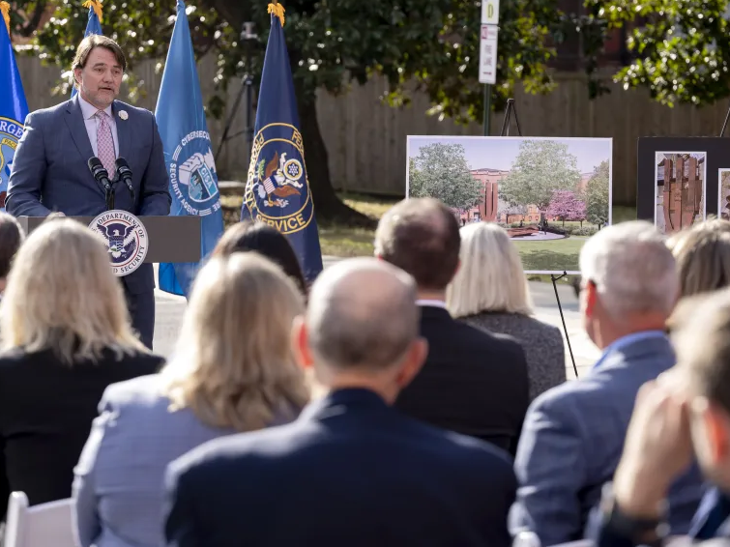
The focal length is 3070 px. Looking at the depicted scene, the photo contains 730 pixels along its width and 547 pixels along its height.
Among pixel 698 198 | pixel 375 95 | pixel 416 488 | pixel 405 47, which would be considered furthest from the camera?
pixel 375 95

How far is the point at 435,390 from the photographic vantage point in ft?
26.4

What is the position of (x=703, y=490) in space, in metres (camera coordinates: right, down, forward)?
(0.72, 0.46, 6.59)

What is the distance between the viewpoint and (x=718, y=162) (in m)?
17.8

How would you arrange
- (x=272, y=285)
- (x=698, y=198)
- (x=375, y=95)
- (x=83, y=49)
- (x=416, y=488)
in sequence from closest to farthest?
(x=416, y=488) < (x=272, y=285) < (x=83, y=49) < (x=698, y=198) < (x=375, y=95)

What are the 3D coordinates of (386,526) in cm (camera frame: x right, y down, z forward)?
(3, 41, 501)

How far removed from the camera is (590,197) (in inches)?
707

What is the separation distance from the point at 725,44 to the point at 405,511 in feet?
105

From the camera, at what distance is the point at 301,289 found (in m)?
10.3

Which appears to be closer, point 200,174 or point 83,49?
point 83,49

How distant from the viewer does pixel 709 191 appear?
701 inches

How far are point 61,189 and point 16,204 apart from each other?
0.58 m

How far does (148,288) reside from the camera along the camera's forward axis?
48.3 ft

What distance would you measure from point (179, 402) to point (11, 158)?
526 inches

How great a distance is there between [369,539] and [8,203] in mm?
9701

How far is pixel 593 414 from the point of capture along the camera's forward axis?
683 cm

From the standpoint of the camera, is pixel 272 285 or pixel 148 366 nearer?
pixel 272 285

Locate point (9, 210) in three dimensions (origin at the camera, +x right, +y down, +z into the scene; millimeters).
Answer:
(-1676, -298, 14455)

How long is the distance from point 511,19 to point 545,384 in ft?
83.6

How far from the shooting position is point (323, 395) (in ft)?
17.2

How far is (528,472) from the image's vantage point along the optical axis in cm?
691

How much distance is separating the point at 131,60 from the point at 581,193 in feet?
94.7

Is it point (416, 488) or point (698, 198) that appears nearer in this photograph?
point (416, 488)
